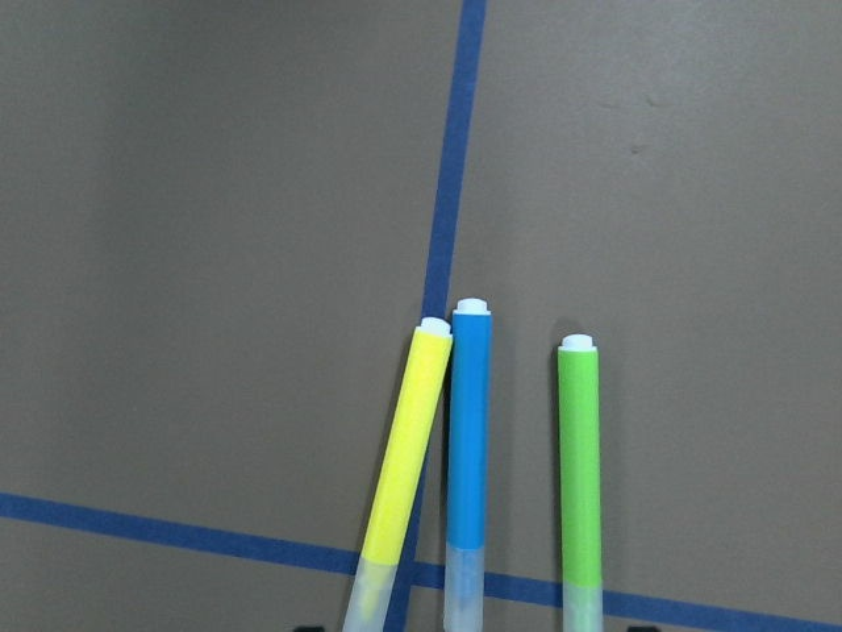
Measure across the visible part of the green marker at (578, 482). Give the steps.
Physical size: about 1.5 cm
Endpoints: (560, 483), (601, 482)
Size in the image = sqrt((601 - 560)^2 + (483 - 482)^2) = 41 px
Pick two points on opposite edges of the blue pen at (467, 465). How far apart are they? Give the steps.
Physical size: about 1.5 cm
Endpoints: (447, 464), (486, 466)
Size in the image = sqrt((486 - 447)^2 + (466 - 464)^2) = 39 px
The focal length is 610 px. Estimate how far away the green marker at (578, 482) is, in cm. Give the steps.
Distance from the camera = focal length * physical size / size in the image = 610 * 1.5 / 41 = 22.3 cm
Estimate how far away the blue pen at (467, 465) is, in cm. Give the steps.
Distance from the camera = focal length * physical size / size in the image = 610 * 1.5 / 39 = 23.5 cm
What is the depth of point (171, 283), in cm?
24.3
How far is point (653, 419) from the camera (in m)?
0.241
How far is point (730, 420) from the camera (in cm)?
24.0
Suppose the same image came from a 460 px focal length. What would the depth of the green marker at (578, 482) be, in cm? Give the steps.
Distance from the camera = focal length * physical size / size in the image = 460 * 1.5 / 41 = 16.8 cm
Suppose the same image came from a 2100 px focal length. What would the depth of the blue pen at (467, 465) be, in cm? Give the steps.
Distance from the camera = focal length * physical size / size in the image = 2100 * 1.5 / 39 = 80.8 cm
